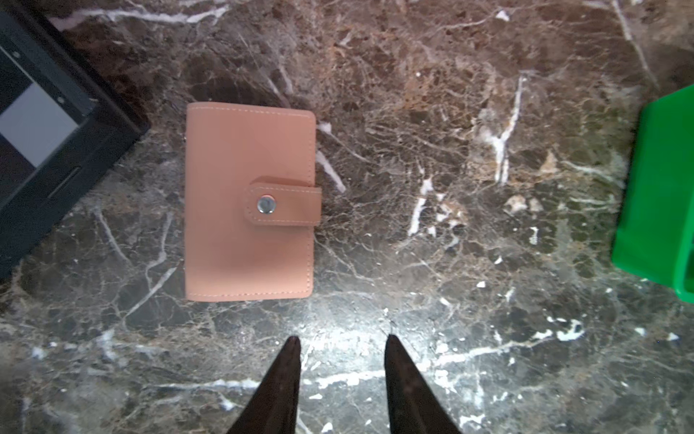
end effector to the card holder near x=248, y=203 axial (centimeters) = 6.2
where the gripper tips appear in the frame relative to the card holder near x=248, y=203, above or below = below
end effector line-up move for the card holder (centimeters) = left: 5.0, up: 3.0
